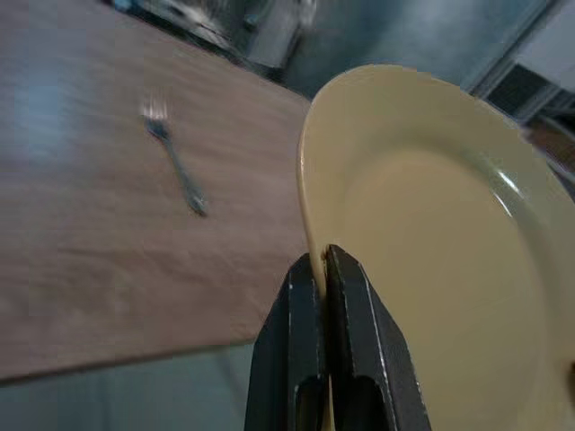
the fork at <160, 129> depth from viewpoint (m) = 0.426
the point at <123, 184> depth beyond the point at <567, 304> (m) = 0.158
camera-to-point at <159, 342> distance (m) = 0.230
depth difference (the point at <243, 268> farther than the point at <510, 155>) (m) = 0.137
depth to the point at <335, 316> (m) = 0.078
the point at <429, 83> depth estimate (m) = 0.165
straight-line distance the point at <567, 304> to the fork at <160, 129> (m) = 0.407
